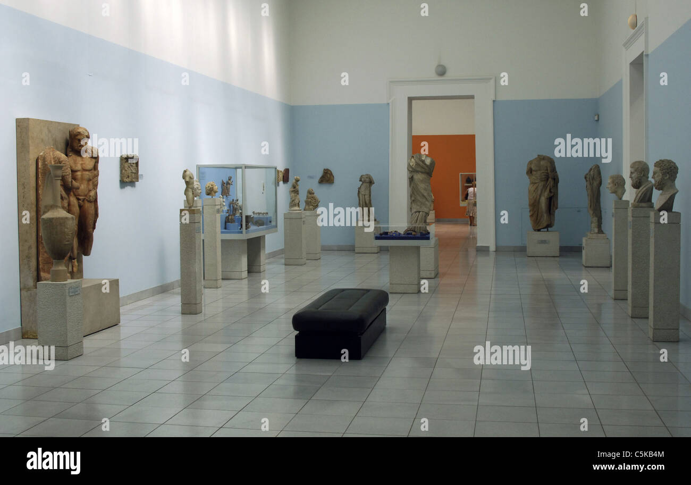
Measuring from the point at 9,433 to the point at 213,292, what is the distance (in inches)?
267

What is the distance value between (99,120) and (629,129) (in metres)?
9.86

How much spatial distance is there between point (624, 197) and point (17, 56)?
10.9 m

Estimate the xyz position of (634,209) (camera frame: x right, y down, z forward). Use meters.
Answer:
(3.68, -0.42, 8.73)

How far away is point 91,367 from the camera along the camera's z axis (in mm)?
6848

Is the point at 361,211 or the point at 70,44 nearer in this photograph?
the point at 70,44

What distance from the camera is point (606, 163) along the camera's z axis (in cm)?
1625

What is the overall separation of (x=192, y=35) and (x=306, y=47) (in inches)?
275

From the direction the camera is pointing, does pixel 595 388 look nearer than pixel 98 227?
Yes

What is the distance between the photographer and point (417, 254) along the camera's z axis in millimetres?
11398

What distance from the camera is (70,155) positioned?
8.70m

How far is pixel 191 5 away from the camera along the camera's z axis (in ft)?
42.0

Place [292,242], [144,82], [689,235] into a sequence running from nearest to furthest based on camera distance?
[689,235], [144,82], [292,242]

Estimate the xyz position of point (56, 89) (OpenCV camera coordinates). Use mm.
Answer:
(-3733, -1971, 8836)

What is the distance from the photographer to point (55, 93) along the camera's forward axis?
8.83 metres

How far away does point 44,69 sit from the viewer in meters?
8.60

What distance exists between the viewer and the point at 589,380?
6.14 meters

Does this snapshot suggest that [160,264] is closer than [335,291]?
No

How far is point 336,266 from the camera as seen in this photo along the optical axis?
15.5 metres

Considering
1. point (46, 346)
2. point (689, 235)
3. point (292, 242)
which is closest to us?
point (46, 346)

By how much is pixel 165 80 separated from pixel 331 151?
8.27m

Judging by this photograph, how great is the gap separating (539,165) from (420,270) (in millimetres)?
5813

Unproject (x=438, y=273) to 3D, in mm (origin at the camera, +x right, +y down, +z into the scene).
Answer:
(1873, 624, 13758)
